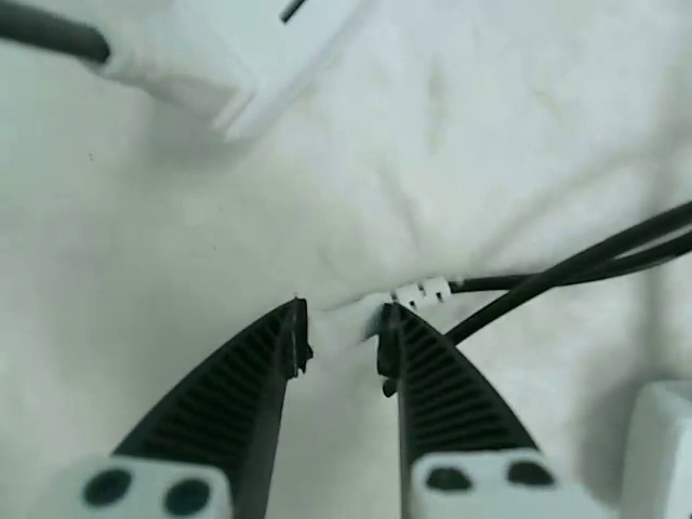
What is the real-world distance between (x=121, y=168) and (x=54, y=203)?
0.087 ft

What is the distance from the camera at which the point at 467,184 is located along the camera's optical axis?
128mm

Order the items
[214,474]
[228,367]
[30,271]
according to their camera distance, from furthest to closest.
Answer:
1. [30,271]
2. [228,367]
3. [214,474]

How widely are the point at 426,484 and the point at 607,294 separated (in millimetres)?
81

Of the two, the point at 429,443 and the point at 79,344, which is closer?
the point at 429,443

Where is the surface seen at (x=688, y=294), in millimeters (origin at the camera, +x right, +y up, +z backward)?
(88, -11, -124)

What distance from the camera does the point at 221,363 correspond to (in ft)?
0.35

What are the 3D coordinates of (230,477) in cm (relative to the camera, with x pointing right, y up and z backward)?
(-1.8, -3.7, -8.0)

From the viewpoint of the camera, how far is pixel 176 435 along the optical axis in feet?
0.29

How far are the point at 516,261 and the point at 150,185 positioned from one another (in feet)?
0.34

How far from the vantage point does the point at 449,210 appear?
0.430ft

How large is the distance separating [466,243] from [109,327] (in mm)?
116

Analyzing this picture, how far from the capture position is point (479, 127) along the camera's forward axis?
122 millimetres

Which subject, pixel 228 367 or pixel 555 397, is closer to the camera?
pixel 228 367

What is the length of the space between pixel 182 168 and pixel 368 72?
56 mm

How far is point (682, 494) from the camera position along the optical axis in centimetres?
13.0

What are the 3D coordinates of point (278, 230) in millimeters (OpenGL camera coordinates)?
(-17, 6, -138)

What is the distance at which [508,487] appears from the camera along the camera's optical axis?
0.245ft

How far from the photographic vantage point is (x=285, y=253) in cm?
14.0

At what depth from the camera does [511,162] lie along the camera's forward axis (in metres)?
0.12

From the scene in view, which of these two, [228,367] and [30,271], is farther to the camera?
[30,271]

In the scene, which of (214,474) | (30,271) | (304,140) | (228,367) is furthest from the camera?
(30,271)

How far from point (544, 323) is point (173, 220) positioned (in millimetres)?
108
